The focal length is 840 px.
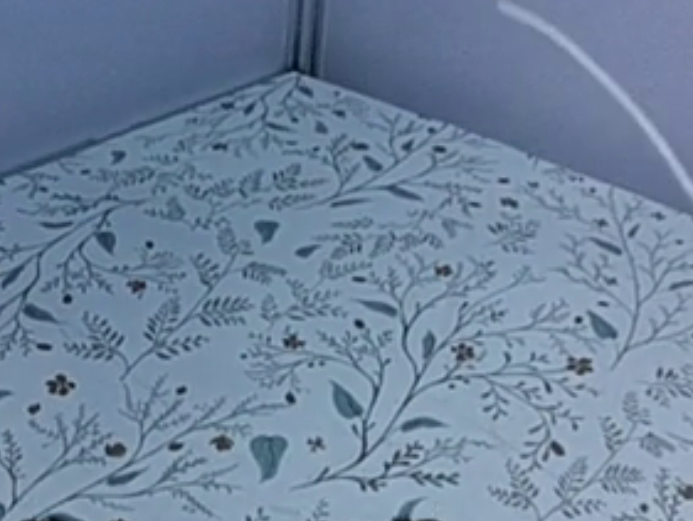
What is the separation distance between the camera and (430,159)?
0.75m

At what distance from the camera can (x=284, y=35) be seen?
93.1 centimetres

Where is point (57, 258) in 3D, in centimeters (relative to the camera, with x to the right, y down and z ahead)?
(-19.9, 0.1, 56.1)

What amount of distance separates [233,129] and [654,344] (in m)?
0.42

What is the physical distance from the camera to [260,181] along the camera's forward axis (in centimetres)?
68.6

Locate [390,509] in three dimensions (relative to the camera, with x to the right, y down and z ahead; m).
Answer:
(0.024, 0.125, 0.412)

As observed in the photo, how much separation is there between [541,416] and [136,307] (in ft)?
0.85

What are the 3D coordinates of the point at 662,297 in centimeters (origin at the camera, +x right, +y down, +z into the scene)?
(23.2, 3.2, 59.4)

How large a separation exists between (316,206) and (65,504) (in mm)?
340

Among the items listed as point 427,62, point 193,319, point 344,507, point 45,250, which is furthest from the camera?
point 427,62

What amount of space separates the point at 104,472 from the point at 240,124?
440mm

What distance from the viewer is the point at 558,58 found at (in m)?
0.78

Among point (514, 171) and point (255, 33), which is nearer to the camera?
point (514, 171)

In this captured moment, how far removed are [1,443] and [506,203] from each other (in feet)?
1.46

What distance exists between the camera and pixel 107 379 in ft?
1.53

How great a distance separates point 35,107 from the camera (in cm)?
68.2

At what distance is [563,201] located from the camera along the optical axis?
2.318 ft

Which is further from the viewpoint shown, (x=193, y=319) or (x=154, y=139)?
(x=154, y=139)

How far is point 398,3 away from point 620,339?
47.1 centimetres

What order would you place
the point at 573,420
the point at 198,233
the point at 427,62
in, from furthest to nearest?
the point at 427,62 > the point at 198,233 > the point at 573,420

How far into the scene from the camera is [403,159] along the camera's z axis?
0.75 meters

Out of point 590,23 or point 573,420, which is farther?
point 590,23

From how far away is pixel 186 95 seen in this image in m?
0.83
